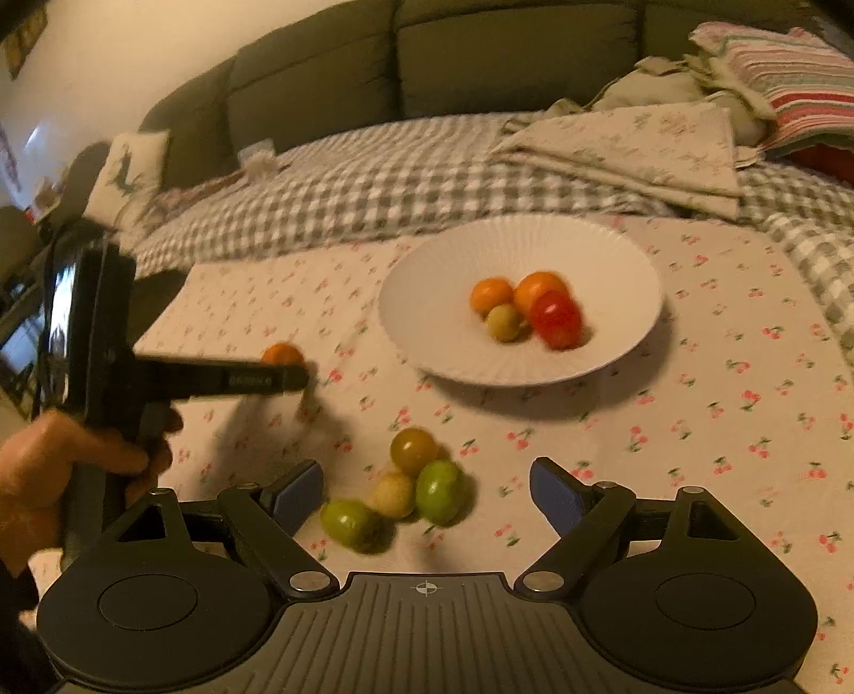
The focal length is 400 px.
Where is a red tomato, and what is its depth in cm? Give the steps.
Pixel: (555, 319)
Endpoints: (538, 298), (579, 343)
Apparent span = √((579 − 538)² + (343 − 298)²) = 61 px
Real span ≈ 3.9 cm
Depth = focal length × real span / apparent span = 400 × 3.9 / 61 = 25.6 cm
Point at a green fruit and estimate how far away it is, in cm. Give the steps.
Pixel: (440, 488)
Endpoints: (416, 491), (465, 494)
Apparent span = √((465 − 416)² + (494 − 491)²) = 49 px
Real span ≈ 2.6 cm
Depth = focal length × real span / apparent span = 400 × 2.6 / 49 = 21.2 cm
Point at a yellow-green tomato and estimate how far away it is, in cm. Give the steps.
Pixel: (502, 321)
Endpoints: (503, 304), (503, 341)
Apparent span = 341 − 304 = 37 px
Real span ≈ 2.7 cm
Depth = focal length × real span / apparent span = 400 × 2.7 / 37 = 29.2 cm
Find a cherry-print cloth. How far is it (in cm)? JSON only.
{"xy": [734, 401], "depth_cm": 20.1}
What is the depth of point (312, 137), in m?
0.912
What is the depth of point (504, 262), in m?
0.345
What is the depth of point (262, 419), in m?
0.300
